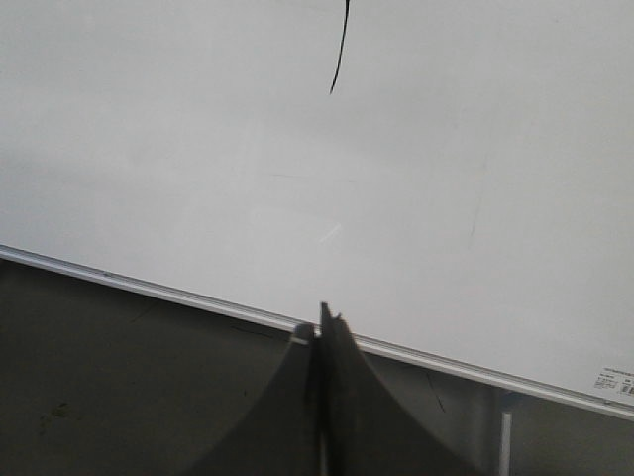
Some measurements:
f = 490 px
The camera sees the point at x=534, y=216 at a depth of 40cm.
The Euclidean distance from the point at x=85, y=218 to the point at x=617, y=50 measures 48cm.
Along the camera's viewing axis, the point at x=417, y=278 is 45cm out.
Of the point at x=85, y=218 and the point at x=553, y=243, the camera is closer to the point at x=553, y=243.
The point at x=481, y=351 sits 47cm from the camera.
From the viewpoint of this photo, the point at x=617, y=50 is 33cm away.
